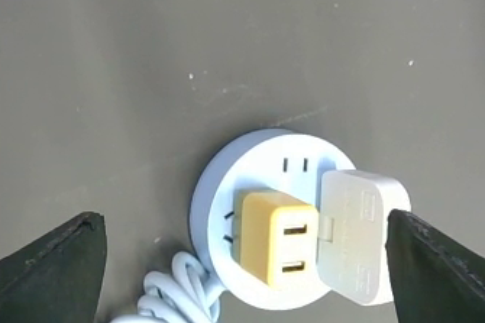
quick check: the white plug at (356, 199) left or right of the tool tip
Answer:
right
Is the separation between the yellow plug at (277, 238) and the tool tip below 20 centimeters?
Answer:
Yes
